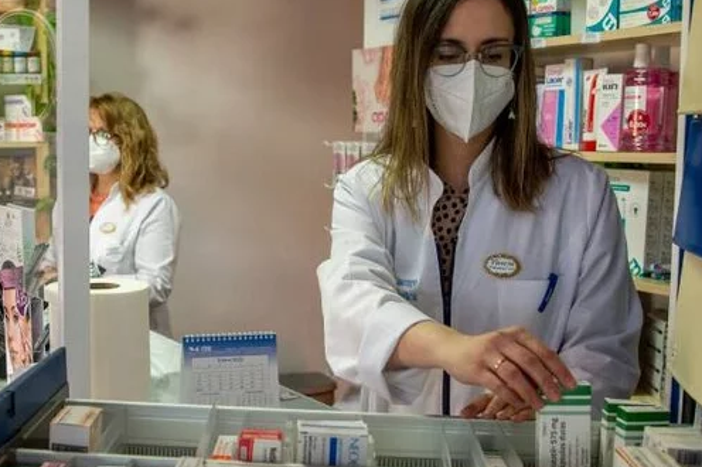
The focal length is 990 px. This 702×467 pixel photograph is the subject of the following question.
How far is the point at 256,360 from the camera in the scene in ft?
4.74

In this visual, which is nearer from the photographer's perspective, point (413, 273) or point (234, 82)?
point (413, 273)

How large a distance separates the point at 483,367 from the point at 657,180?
2003 mm

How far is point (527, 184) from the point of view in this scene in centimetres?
175

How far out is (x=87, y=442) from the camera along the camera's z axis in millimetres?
1020

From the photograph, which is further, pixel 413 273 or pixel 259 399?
pixel 413 273

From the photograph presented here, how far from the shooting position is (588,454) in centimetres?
106

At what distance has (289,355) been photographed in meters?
6.21

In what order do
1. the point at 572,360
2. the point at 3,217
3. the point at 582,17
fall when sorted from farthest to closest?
the point at 582,17 > the point at 3,217 > the point at 572,360

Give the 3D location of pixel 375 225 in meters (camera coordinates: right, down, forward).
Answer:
(0.04, -0.01, 1.74)

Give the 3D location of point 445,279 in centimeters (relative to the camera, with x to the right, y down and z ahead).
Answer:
(16, 8, 176)

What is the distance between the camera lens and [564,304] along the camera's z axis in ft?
5.82

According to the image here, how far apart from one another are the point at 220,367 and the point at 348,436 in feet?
1.55

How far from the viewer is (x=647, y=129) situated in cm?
297

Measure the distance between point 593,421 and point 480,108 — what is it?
72cm

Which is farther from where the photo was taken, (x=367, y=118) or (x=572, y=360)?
(x=367, y=118)

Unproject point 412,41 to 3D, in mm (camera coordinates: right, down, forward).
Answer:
(103, -332, 1762)

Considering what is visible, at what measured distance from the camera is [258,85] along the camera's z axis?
19.5ft

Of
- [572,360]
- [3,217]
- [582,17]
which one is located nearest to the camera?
[572,360]

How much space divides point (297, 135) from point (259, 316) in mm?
1146

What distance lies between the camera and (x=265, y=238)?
20.0 feet

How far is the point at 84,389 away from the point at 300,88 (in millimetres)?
4495

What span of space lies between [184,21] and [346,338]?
14.6ft
